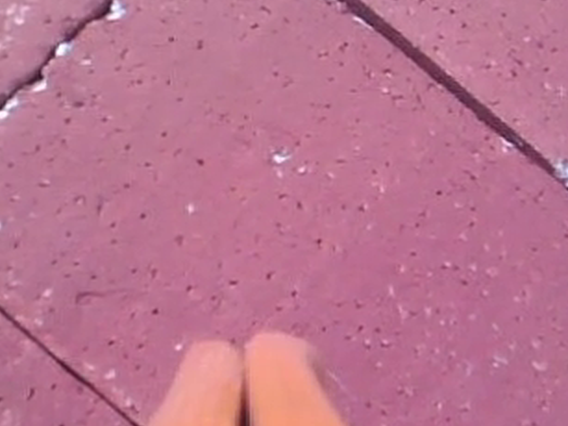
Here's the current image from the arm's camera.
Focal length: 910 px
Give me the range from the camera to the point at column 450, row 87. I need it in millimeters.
The depth is 246 mm.

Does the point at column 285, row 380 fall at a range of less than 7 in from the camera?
Yes.

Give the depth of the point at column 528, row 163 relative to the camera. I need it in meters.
I'd say 0.245 m.

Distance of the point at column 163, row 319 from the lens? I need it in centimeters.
That's 21.0 cm.

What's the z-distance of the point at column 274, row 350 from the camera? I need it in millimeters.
It's 111 mm away.

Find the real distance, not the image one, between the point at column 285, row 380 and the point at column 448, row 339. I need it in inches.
Looks like 5.2 in.

